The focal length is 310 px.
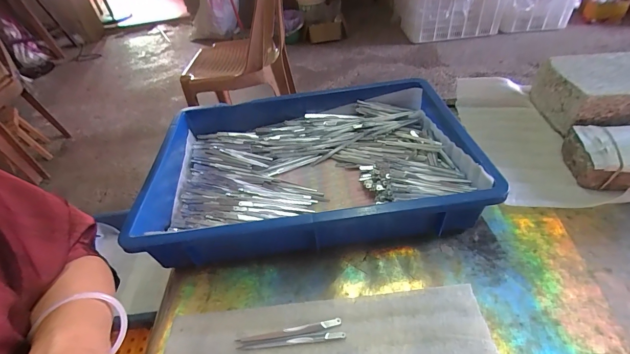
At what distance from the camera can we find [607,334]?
29.0 cm

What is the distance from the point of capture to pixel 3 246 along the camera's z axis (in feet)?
0.76

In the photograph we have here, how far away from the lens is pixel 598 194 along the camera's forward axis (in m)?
0.41

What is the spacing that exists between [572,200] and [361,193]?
0.27m

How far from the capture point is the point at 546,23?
82.24 inches

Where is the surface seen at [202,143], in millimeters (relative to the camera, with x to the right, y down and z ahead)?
(-196, -58, 544)

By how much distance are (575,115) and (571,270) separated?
0.25m

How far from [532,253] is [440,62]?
182.6 cm

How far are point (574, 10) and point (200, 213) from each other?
8.691ft

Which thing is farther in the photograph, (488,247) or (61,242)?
(488,247)

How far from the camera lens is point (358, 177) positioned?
458 mm

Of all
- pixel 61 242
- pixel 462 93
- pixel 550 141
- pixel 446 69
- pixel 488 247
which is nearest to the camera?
pixel 61 242

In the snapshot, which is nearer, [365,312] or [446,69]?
[365,312]

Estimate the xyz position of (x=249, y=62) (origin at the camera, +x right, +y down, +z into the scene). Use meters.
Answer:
(-0.235, -0.409, 1.116)

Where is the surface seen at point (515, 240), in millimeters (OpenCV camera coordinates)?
(240, 75, 372)

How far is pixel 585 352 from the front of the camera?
281 mm

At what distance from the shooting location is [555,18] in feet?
6.76

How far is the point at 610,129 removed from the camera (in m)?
0.43

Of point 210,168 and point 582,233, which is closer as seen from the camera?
point 582,233

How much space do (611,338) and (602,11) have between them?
104.97 inches

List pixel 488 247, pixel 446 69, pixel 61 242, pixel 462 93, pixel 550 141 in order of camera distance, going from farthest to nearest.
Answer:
pixel 446 69, pixel 462 93, pixel 550 141, pixel 488 247, pixel 61 242

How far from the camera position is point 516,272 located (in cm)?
34.2

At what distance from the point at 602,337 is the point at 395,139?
1.057 ft
